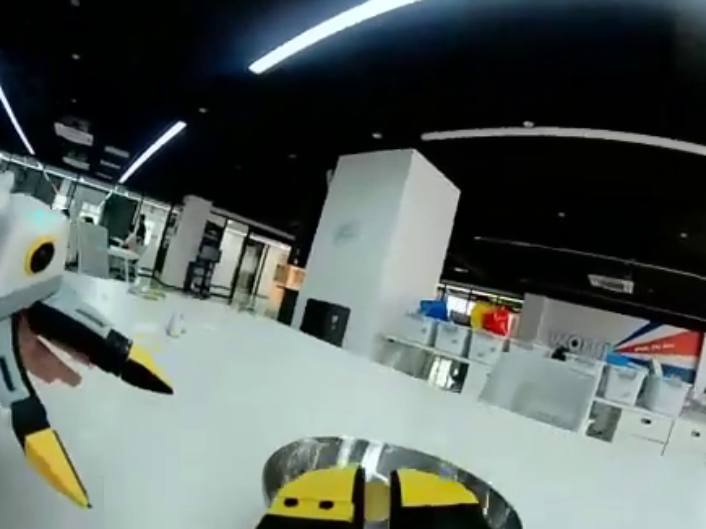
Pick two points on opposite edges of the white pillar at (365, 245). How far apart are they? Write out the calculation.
Actual size ≈ 135.7 cm
Edges: (317, 232), (442, 268)
Size in the image = sqrt((442 - 317)^2 + (268 - 232)^2) = 130 px
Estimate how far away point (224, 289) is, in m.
5.772
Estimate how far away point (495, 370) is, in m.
1.337
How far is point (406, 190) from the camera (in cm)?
299.4
